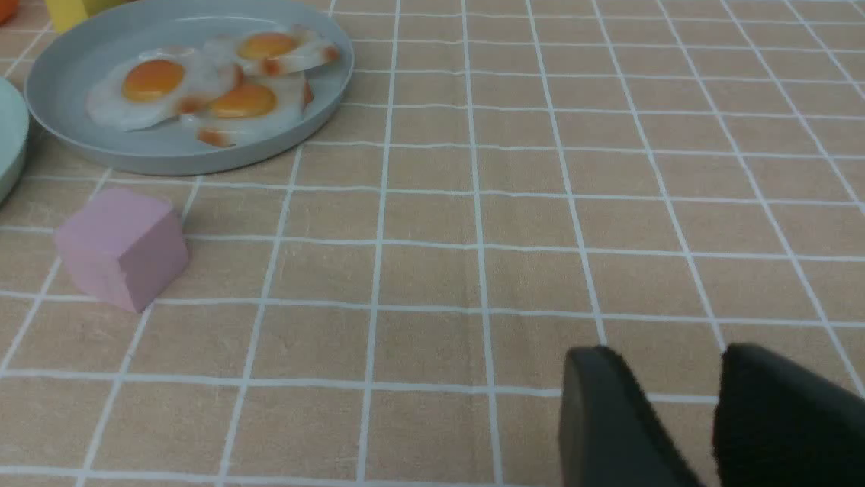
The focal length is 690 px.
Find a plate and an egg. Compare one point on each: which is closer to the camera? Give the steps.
Plate: at (175, 19), depth ~ 47.4 cm
Egg: at (161, 84), depth ~ 39.8 cm
Depths: 39.8 < 47.4
Closer to the camera: egg
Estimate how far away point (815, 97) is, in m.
0.42
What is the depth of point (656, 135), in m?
0.39
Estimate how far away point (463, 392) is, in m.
0.27
